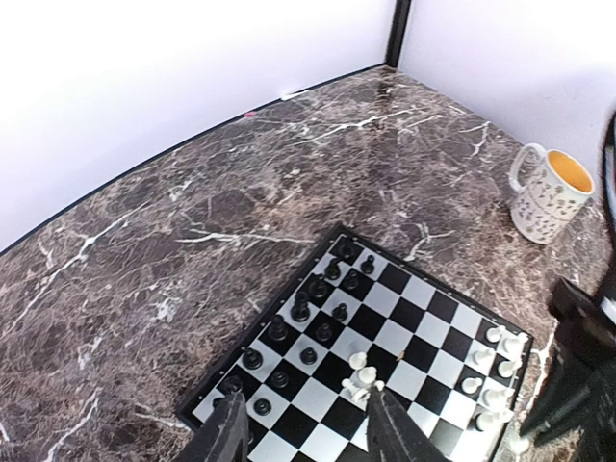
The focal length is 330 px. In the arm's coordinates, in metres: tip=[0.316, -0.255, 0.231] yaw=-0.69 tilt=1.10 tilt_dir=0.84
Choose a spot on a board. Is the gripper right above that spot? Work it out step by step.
Board: at (420, 331)
Spot straight below the gripper: (293, 440)
Error right in the image ≈ 0.131 m
Error up in the image ≈ 0.103 m
Image right, in the arm's axes = (cos(yaw), sin(yaw)) = (cos(-0.69), sin(-0.69)) = (0.771, -0.637)
Image up, in the arm's axes = (-sin(yaw), cos(yaw)) = (0.637, 0.771)
Move = error right · image right + error up · image up = 0.131 · (0.771, -0.637) + 0.103 · (0.637, 0.771) = (0.167, -0.004) m
New position = tip + move = (0.316, -0.255) + (0.167, -0.004) = (0.483, -0.259) m
Distance to move = √(0.167² + (-0.004)²) = 0.167 m
Lined up (within 0.02 m)? 0.167 ≥ 0.02, so no
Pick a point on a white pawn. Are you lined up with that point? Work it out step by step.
White pawn: at (472, 384)
Spot straight below the gripper: (293, 440)
Error right in the image ≈ 0.177 m
Error up in the image ≈ 0.037 m
Image right, in the arm's axes = (cos(yaw), sin(yaw)) = (cos(-0.69), sin(-0.69)) = (0.771, -0.637)
Image up, in the arm's axes = (-sin(yaw), cos(yaw)) = (0.637, 0.771)
Move = error right · image right + error up · image up = 0.177 · (0.771, -0.637) + 0.037 · (0.637, 0.771) = (0.160, -0.084) m
New position = tip + move = (0.316, -0.255) + (0.160, -0.084) = (0.476, -0.339) m
Distance to move = √(0.160² + (-0.084)²) = 0.181 m
Lined up (within 0.02 m)? 0.181 ≥ 0.02, so no
